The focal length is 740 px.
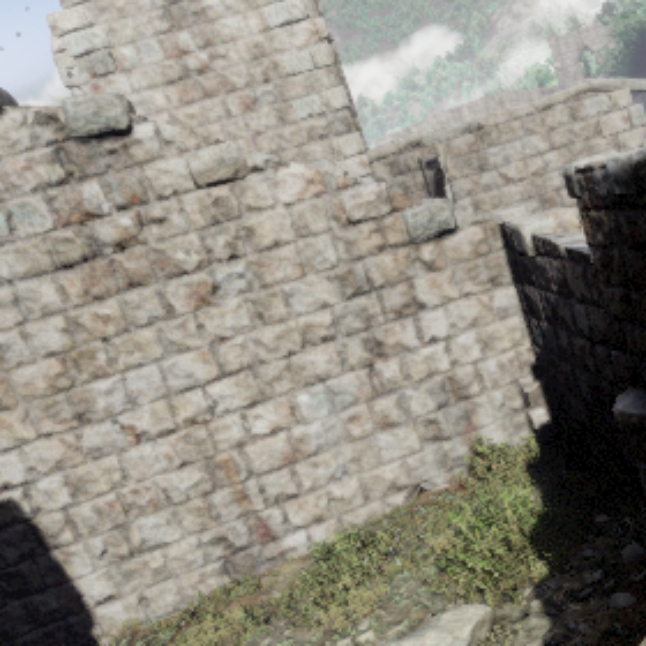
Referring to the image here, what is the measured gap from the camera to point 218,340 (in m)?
10.2

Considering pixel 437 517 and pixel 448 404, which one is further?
pixel 448 404

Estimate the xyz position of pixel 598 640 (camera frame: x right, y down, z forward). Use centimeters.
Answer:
(237, 273, 591)

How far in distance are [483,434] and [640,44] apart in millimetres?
49182

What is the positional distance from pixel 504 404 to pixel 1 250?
676cm

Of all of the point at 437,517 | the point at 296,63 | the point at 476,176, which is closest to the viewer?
the point at 437,517

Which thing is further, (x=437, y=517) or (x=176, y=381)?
(x=176, y=381)

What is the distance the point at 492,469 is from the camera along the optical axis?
34.3 ft

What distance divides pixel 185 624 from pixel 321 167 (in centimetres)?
630

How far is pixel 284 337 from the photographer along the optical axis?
10204mm

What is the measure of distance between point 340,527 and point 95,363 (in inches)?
153

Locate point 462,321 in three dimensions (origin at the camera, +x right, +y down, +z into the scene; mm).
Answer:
(2037, -18, 10373)

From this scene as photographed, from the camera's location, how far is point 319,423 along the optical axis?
34.0 ft

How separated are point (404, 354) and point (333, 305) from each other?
3.94ft

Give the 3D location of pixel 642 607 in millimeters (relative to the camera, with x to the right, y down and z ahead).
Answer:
(2861, 2562, 6108)

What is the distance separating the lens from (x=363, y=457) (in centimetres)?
1046

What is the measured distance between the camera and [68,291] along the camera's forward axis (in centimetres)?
1000

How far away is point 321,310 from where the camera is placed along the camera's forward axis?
1021 cm

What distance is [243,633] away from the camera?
29.2ft

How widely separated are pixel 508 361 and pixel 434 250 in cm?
196

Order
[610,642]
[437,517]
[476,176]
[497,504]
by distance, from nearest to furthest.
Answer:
[610,642]
[497,504]
[437,517]
[476,176]

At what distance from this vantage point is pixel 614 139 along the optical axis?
49.2 ft

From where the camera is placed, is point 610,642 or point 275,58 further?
point 275,58
